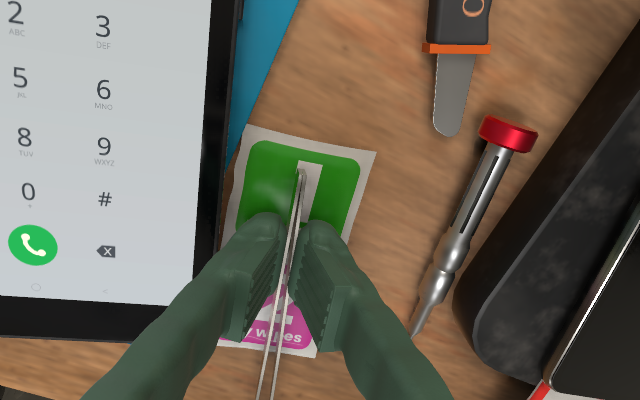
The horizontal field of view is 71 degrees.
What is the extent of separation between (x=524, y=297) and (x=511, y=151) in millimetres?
57

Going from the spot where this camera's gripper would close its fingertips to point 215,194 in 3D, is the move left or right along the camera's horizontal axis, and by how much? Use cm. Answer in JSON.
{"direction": "left", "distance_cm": 2.3}

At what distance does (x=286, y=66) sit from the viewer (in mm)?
152

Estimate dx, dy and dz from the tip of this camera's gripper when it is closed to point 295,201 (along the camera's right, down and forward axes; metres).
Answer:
(0.004, -0.020, -0.014)

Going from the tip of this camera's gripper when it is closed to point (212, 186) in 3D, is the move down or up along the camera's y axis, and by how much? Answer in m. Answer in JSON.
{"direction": "up", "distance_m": 0.025}

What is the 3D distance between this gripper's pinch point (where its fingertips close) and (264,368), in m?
0.052

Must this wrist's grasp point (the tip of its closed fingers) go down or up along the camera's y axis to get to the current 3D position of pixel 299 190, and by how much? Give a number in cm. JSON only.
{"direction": "up", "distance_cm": 2.4}

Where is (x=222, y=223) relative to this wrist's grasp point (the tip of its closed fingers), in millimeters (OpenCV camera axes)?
(-24, -12, -4)

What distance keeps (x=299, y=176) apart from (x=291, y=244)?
0.029m

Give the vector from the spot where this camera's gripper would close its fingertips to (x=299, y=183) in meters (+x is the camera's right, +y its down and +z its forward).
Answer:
(0.005, -0.026, -0.017)

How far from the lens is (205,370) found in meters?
0.195

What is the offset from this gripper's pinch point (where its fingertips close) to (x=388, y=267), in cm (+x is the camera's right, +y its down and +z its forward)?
(4.1, 0.7, 1.2)

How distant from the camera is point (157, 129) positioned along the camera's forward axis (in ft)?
0.476

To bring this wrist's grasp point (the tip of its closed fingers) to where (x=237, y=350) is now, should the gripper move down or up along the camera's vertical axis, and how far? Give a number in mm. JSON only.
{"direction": "down", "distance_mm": 44}

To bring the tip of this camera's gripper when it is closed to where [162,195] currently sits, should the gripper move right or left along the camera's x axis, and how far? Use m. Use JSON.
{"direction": "left", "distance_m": 0.041}

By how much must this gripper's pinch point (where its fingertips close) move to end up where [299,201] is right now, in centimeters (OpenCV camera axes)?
(0.5, -2.0, -1.4)

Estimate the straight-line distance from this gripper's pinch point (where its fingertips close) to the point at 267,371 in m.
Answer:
0.061

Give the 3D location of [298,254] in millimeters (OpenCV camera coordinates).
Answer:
(-8, 20, 164)

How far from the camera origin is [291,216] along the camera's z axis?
0.163 metres
